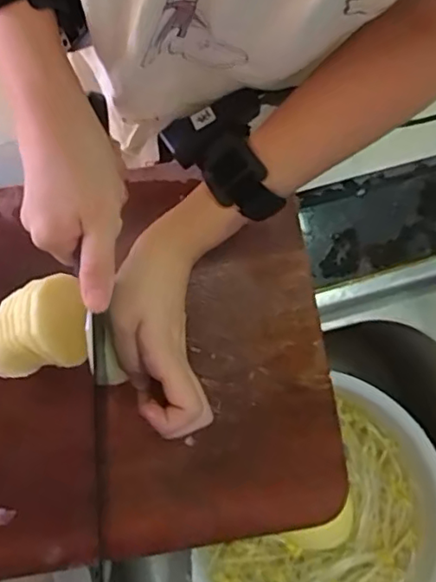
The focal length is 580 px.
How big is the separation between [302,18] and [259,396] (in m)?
0.288

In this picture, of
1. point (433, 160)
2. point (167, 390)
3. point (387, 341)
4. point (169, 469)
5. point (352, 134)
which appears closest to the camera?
point (352, 134)

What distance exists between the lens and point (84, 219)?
1.031 ft

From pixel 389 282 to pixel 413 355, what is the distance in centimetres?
12.7

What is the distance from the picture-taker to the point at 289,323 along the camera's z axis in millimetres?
462

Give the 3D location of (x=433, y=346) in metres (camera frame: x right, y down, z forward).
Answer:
(0.190, 0.045, 0.568)

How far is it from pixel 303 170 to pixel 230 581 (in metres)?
0.420

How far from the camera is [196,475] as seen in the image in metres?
0.452

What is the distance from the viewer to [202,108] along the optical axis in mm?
393

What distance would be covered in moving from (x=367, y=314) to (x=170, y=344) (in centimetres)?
21.8

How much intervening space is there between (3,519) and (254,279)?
0.252 meters

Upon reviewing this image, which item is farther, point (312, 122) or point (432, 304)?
point (432, 304)

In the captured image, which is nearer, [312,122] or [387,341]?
[312,122]

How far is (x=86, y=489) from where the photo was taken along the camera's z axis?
0.439 meters

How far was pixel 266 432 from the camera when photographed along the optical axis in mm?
460

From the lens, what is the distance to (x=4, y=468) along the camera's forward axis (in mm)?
435

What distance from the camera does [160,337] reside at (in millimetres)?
369

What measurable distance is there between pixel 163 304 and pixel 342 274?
0.610ft

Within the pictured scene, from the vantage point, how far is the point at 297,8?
24.3 cm

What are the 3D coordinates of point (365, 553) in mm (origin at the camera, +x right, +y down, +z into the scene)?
(132, 237, 614)

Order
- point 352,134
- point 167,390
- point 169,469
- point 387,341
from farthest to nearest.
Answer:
1. point 387,341
2. point 169,469
3. point 167,390
4. point 352,134

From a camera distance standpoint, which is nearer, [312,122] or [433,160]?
[312,122]

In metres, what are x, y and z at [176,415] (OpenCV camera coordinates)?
(-0.027, 0.074, 0.375)
